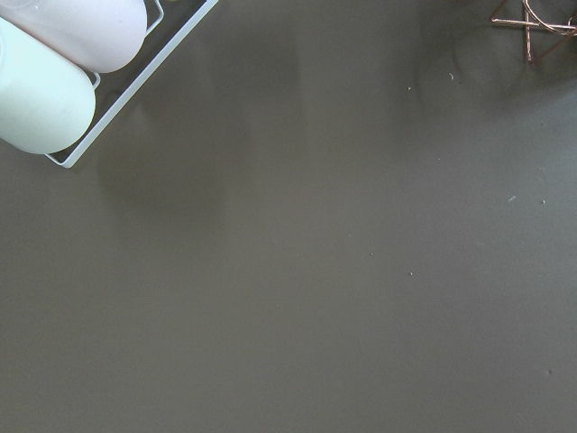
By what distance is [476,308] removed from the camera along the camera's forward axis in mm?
401

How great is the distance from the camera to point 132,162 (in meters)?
0.396

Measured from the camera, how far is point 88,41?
29.4 cm

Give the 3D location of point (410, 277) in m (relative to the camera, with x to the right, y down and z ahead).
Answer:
(0.116, 0.056, 0.400)

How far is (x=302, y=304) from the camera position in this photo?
391mm

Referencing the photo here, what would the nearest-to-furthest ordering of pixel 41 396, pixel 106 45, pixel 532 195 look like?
pixel 106 45 → pixel 41 396 → pixel 532 195

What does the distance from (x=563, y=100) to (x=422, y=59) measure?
153 mm

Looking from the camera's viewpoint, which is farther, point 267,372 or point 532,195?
point 532,195

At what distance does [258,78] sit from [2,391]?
36.9cm

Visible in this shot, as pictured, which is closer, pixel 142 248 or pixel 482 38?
pixel 142 248

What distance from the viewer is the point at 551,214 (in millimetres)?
415

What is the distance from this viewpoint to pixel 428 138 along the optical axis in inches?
16.39

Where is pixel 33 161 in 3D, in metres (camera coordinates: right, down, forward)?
(-0.238, -0.054, 0.390)

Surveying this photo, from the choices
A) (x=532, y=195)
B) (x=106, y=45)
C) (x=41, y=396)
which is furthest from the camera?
(x=532, y=195)

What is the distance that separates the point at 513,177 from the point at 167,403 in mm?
394

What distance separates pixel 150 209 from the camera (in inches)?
15.44

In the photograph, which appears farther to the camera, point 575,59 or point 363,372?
point 575,59

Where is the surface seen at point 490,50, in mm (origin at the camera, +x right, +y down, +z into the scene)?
(208, -173, 430)

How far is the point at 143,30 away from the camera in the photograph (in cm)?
31.7

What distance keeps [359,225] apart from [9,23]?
0.307m

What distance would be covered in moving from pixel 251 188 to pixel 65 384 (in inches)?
9.54

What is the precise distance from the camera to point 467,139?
41.8cm

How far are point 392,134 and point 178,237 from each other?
0.229m
